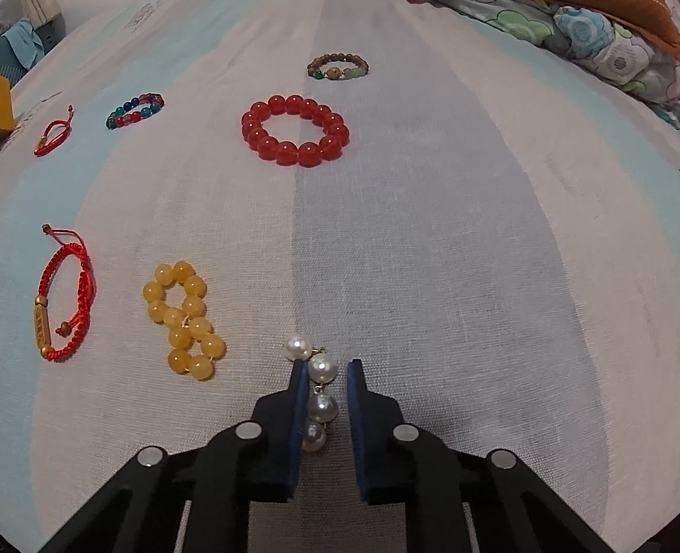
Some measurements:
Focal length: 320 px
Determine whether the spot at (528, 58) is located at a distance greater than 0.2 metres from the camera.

Yes

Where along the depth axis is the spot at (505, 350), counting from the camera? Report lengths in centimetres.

About 12.4 centimetres

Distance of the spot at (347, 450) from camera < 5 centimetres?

No

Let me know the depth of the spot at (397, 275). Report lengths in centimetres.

About 14.1 centimetres

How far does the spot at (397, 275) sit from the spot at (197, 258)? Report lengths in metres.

About 0.094 metres

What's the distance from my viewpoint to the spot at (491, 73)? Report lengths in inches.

About 11.1 inches

